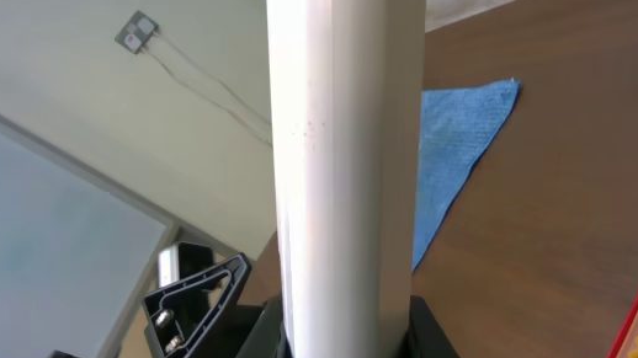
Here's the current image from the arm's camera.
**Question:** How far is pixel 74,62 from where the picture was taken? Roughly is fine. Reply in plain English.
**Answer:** Seen from the camera, pixel 74,62 lies at a depth of 155 cm.

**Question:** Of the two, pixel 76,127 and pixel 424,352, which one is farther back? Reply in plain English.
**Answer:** Of pixel 76,127 and pixel 424,352, the more distant from the viewpoint is pixel 76,127.

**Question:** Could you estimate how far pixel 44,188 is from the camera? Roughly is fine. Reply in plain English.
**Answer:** From where the picture was taken, pixel 44,188 is about 140 cm away.

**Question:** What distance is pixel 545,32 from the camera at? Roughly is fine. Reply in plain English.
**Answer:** From the viewpoint of this photo, pixel 545,32 is 52 cm away.

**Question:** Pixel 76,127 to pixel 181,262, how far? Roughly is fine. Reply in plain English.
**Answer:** The real-world distance between pixel 76,127 and pixel 181,262 is approximately 146 cm.

